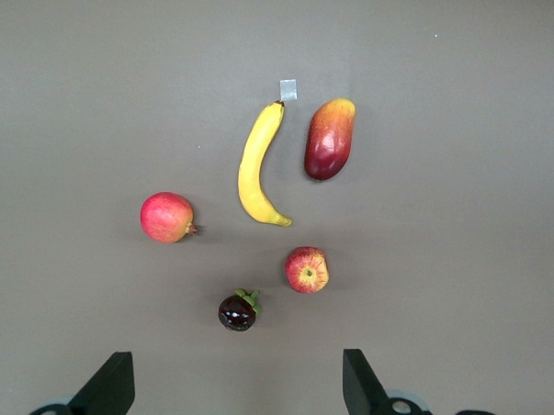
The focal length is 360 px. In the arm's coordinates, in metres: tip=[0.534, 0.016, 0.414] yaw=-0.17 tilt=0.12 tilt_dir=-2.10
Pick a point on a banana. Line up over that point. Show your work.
Banana: pixel (256, 204)
Spot straight below the gripper: (267, 213)
Offset right in the picture ≈ -0.015 m
Offset up in the picture ≈ 0.015 m
Picture right, in the arm's axes = (cos(yaw), sin(yaw)) = (cos(-0.17), sin(-0.17)) = (0.986, -0.169)
Picture up, in the arm's axes = (-sin(yaw), cos(yaw)) = (0.169, 0.986)
Move = offset right × picture right + offset up × picture up = -0.015 × (0.986, -0.169) + 0.015 × (0.169, 0.986) = (-0.012, 0.017) m
Goal = tip + move = (0.534, 0.016) + (-0.012, 0.017) = (0.522, 0.033) m
Distance to move = √((-0.012)² + 0.017²) = 0.021 m
Lined up already (within 0.02 m)? 0.021 ≥ 0.02, so no
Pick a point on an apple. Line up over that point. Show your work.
Apple: pixel (306, 266)
Spot straight below the gripper: (267, 213)
Offset right in the picture ≈ 0.059 m
Offset up in the picture ≈ -0.076 m
Picture right, in the arm's axes = (cos(yaw), sin(yaw)) = (cos(-0.17), sin(-0.17)) = (0.986, -0.169)
Picture up, in the arm's axes = (-sin(yaw), cos(yaw)) = (0.169, 0.986)
Move = offset right × picture right + offset up × picture up = 0.059 × (0.986, -0.169) + (-0.076) × (0.169, 0.986) = (0.045, -0.085) m
Goal = tip + move = (0.534, 0.016) + (0.045, -0.085) = (0.579, -0.069) m
Distance to move = √(0.045² + (-0.085)²) = 0.096 m
Lined up already (within 0.02 m)? 0.096 ≥ 0.02, so no
